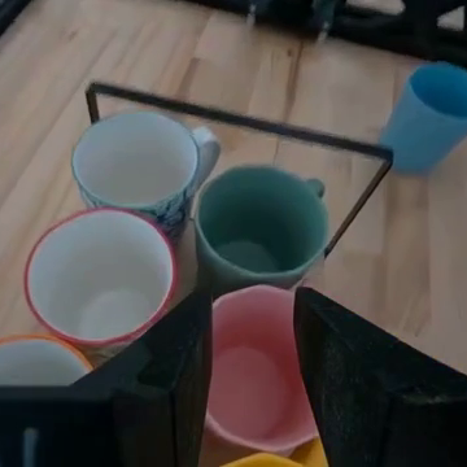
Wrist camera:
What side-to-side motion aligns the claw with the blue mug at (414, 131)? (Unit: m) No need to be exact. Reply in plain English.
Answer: The TCP must translate sideways to align with the blue mug at (414, 131), by 0.20 m right.
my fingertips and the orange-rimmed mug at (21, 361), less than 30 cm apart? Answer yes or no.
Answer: Yes.
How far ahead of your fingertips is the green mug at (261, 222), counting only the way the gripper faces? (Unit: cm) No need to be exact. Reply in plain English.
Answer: Along the tool axis, the green mug at (261, 222) sits beyond the tool tip by 23 cm.
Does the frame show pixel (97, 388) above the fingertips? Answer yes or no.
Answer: No.
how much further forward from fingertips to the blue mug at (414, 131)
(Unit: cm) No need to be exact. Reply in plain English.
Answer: The approach depth from the fingertips to the blue mug at (414, 131) is about 37 cm.
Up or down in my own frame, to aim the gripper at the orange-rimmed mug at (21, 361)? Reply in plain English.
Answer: In the gripper's frame, the vertical direction toward the orange-rimmed mug at (21, 361) is down.
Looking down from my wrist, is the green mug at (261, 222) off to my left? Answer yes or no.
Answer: No.
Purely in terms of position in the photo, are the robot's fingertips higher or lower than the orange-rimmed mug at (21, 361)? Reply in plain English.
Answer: In the photo, the robot's fingertips appear higher than the orange-rimmed mug at (21, 361).
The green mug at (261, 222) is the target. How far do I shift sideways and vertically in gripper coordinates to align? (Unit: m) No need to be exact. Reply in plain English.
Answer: In the gripper's own frame, pointing the fingers straight at the green mug at (261, 222) calls for a shift of 0.02 m right and 0.05 m down.
